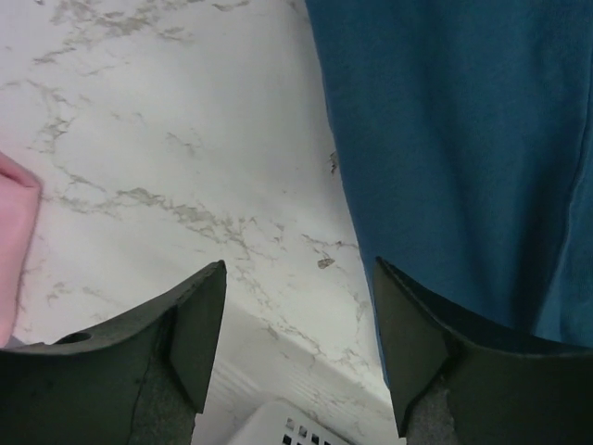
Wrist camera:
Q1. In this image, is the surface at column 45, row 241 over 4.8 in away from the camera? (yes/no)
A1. yes

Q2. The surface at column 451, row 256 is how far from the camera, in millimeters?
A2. Maybe 175 mm.

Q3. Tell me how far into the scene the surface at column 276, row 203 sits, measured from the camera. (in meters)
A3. Roughly 0.198 m from the viewpoint.

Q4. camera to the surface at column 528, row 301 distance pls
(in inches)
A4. Estimated at 6.8 in.

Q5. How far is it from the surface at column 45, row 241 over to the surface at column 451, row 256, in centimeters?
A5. Close to 28.2 cm.

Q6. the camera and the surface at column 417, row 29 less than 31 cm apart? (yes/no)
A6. yes

